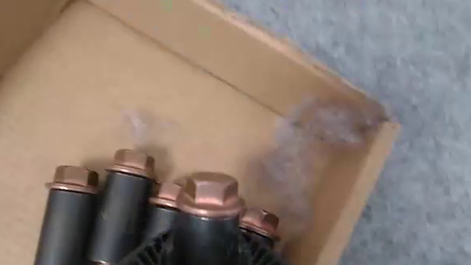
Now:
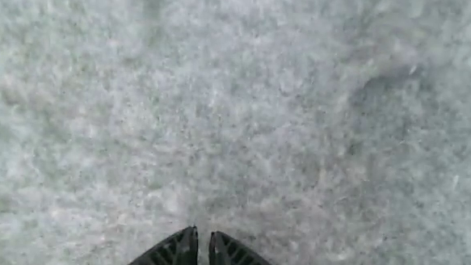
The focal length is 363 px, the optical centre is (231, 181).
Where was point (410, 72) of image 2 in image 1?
out of view
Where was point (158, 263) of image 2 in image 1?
on the gripper
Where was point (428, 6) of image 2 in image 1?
out of view
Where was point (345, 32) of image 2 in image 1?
out of view
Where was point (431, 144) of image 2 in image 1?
out of view
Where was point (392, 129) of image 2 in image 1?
out of view
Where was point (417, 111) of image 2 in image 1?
out of view
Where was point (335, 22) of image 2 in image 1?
out of view
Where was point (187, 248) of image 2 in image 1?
on the gripper
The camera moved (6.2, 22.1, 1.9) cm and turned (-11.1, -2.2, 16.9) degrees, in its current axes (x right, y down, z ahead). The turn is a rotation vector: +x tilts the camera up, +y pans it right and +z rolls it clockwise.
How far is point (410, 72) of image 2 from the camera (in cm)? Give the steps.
Match in image 1: out of view, so can't triangulate
Depth ≈ 13.2 cm
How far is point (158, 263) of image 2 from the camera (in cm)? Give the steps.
Match in image 1: it moves with the camera, so can't triangulate
Depth ≈ 11.0 cm
